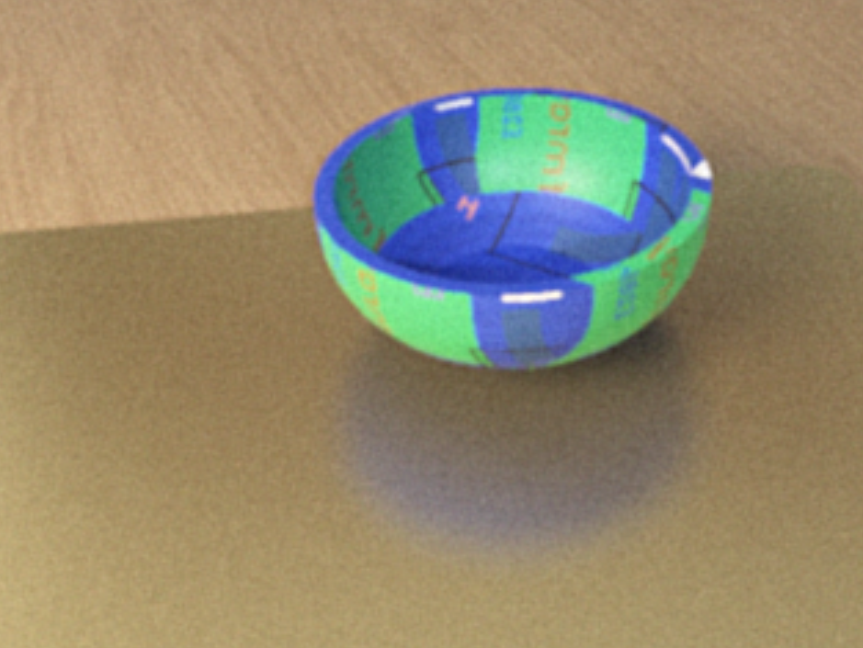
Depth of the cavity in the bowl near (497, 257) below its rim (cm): 3.7
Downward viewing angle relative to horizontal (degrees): 37
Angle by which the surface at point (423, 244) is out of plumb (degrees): 50
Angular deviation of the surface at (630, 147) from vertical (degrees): 8
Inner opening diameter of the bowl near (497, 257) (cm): 9.0
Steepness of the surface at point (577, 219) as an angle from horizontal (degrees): 42
